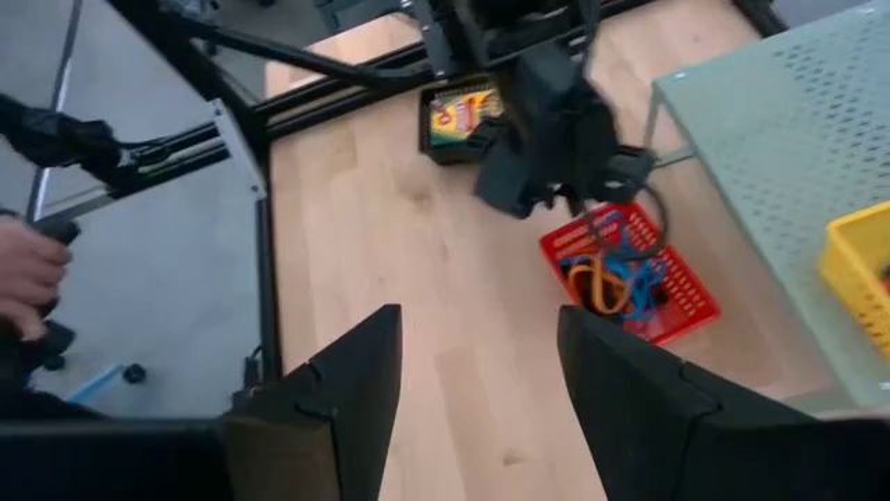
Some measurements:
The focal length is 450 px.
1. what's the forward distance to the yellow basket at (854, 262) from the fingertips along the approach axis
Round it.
16 centimetres
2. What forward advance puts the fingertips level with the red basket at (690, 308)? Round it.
31 centimetres
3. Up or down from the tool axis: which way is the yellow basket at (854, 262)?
Down
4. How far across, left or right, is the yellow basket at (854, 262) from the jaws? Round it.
Right by 25 centimetres
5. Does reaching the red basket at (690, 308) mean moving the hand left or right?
Right
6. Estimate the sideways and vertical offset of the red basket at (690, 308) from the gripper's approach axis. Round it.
Right by 24 centimetres; down by 16 centimetres
